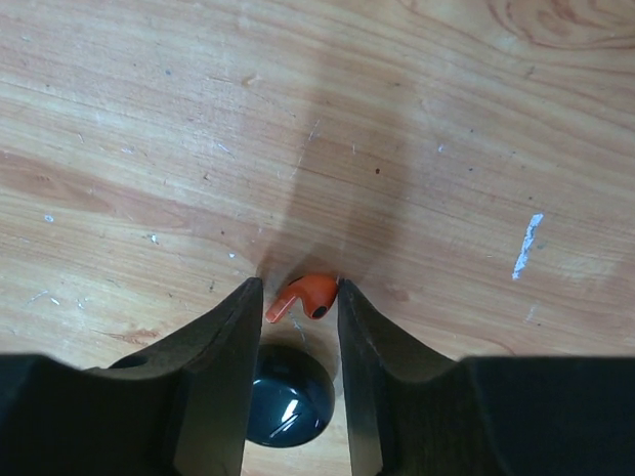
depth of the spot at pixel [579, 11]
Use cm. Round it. 10 cm
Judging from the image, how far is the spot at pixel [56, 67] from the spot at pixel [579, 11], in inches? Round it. 6 in
